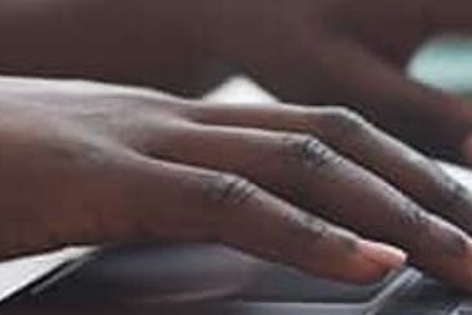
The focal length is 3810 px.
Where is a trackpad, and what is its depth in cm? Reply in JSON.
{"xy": [206, 277], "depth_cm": 83.9}
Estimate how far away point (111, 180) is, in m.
0.808
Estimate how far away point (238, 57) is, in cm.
100.8
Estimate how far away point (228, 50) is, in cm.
101.0
